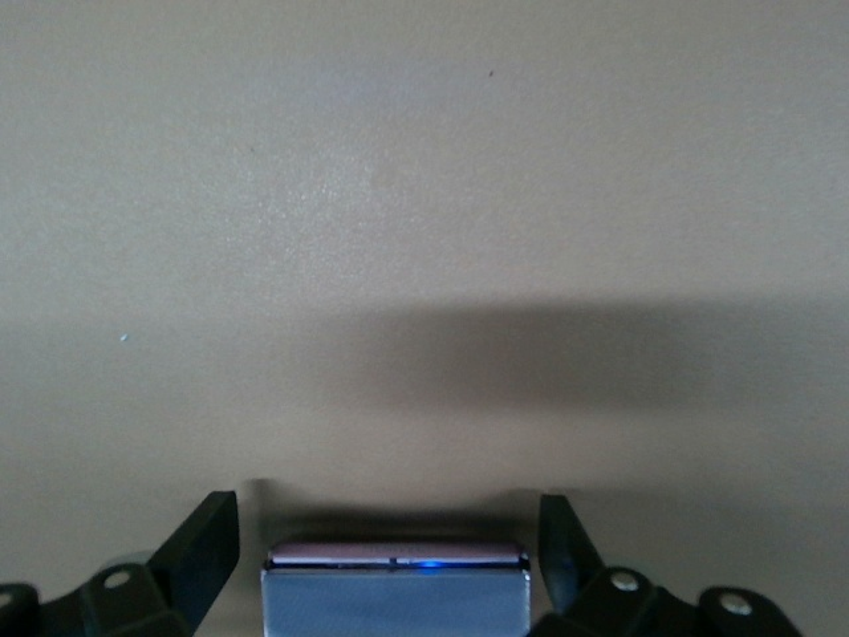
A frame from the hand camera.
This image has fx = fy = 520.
Query: How far back from the lens is the phone at (x=393, y=584) in inches? A rough figure will do.
Result: 5
